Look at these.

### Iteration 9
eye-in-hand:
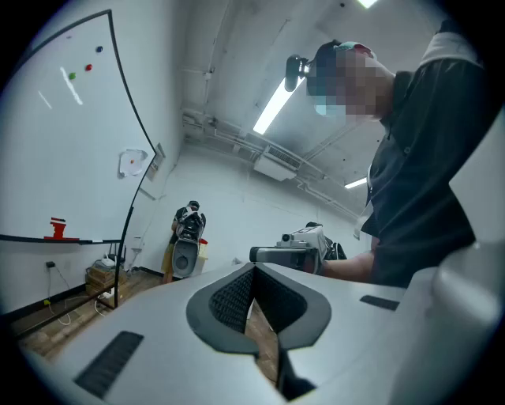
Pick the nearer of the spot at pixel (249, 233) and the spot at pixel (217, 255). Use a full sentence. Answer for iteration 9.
Between the spot at pixel (249, 233) and the spot at pixel (217, 255), the one closer to the camera is the spot at pixel (217, 255).

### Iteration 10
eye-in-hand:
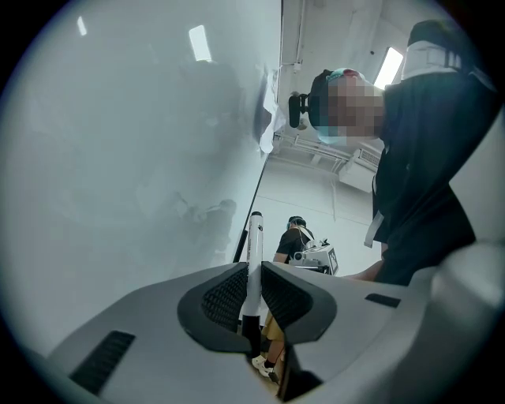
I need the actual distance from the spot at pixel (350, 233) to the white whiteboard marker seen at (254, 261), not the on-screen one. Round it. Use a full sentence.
The distance separating the spot at pixel (350, 233) and the white whiteboard marker seen at (254, 261) is roughly 8 ft.

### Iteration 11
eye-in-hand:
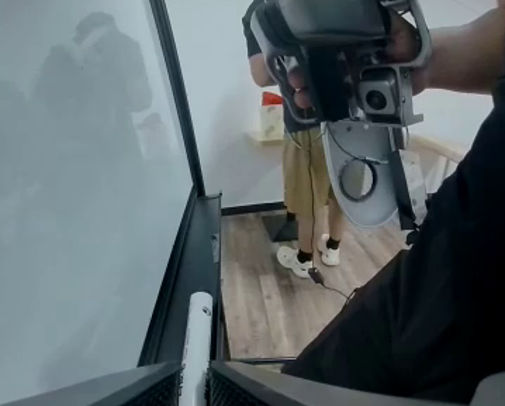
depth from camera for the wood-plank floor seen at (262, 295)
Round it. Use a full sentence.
The range from the camera to the wood-plank floor seen at (262, 295) is 4 ft.
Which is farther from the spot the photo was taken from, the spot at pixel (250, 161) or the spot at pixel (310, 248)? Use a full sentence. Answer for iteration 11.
Out of the spot at pixel (250, 161) and the spot at pixel (310, 248), the one further from the camera is the spot at pixel (250, 161).
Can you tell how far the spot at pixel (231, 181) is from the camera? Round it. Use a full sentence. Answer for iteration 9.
The camera depth at the spot at pixel (231, 181) is 9 ft.
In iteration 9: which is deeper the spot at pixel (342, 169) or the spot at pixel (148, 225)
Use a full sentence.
Comparing the spot at pixel (148, 225) and the spot at pixel (342, 169), the more distant object is the spot at pixel (342, 169).
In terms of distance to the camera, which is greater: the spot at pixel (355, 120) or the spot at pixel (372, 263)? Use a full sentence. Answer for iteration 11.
In terms of distance to the camera, between the spot at pixel (355, 120) and the spot at pixel (372, 263) the larger belongs to the spot at pixel (372, 263).
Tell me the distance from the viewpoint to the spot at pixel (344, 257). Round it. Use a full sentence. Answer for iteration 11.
The camera sees the spot at pixel (344, 257) at a depth of 5 ft.
